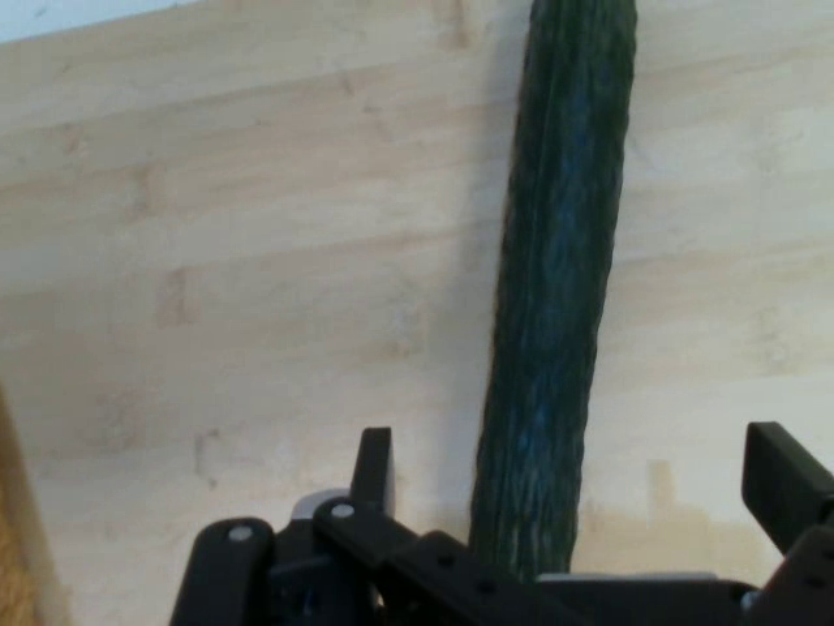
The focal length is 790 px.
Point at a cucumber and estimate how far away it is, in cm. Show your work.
Pixel: (571, 123)
Edge pixels: (498, 280), (603, 293)
Size in the image = sqrt((603 - 498)^2 + (293 - 280)^2) = 106 px
Actual size ≈ 3.6 cm
Distance from the camera = focal length * actual size / size in the image = 790 * 3.6 / 106 = 26.8 cm
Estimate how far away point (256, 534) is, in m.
0.121
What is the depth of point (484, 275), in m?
0.312
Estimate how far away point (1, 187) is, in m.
0.359
